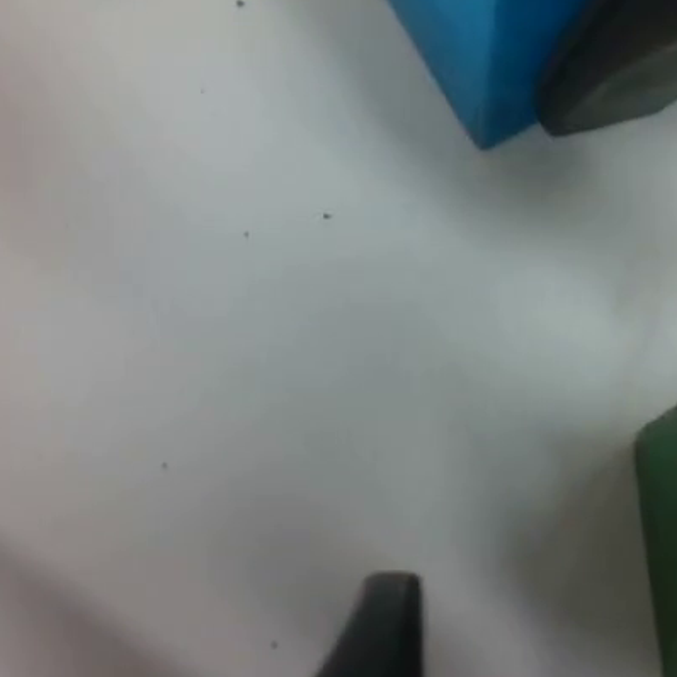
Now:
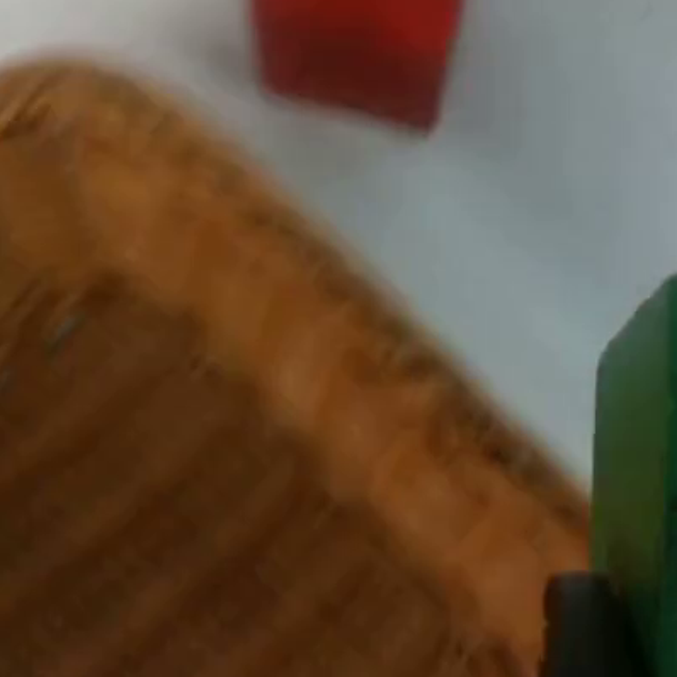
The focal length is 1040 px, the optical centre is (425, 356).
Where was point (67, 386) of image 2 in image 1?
out of view
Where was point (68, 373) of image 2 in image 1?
out of view
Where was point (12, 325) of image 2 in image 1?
out of view
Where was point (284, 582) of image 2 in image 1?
out of view
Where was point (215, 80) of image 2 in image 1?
out of view
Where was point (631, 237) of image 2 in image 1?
[235, 421]
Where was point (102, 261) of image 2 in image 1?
out of view
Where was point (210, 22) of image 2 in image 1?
out of view
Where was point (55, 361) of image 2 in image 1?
out of view
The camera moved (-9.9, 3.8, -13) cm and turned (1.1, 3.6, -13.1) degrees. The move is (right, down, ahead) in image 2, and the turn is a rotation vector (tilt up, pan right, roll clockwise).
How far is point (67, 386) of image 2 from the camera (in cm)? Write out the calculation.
Same point in image 1: out of view, so can't triangulate
Estimated depth: about 26.1 cm
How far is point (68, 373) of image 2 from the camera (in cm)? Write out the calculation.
Same point in image 1: out of view, so can't triangulate
Estimated depth: about 26.2 cm
